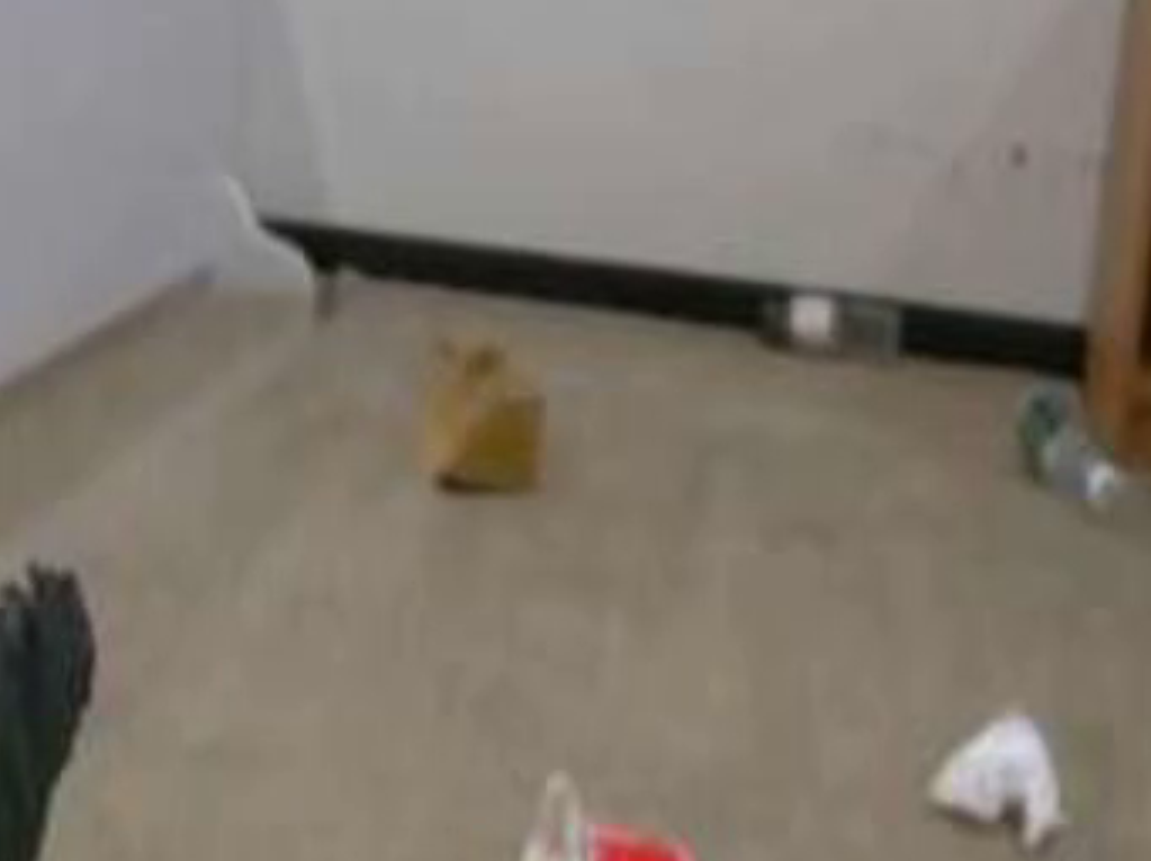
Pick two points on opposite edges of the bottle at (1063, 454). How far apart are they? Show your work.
Actual size: about 14.0 cm
Opposite edges: (1028, 397), (1099, 512)
Size in pixels = sqrt((1099 - 1028)^2 + (512 - 397)^2) = 135 px
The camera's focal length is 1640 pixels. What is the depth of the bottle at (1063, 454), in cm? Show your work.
Distance = focal length * actual size / size in pixels = 1640 * 14.0 / 135 = 170.1 cm
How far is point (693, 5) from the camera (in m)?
1.977
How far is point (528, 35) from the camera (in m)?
2.019
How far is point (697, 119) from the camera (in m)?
2.006
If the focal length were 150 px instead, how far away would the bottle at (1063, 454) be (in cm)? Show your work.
Distance = focal length * actual size / size in pixels = 150 * 14.0 / 135 = 15.6 cm
